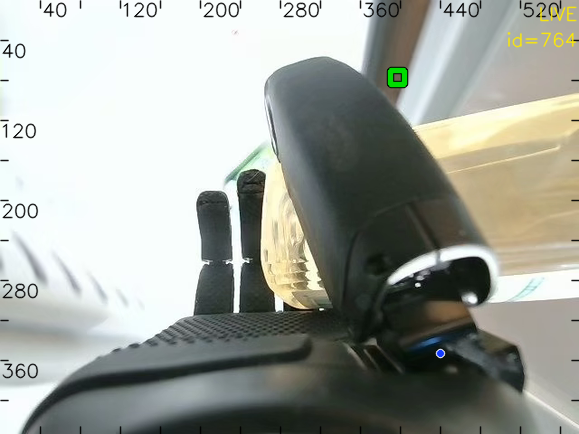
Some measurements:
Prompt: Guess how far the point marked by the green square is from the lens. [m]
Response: 0.341 m

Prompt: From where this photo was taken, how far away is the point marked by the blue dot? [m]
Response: 0.050 m

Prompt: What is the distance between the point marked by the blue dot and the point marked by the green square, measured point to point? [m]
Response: 0.365 m

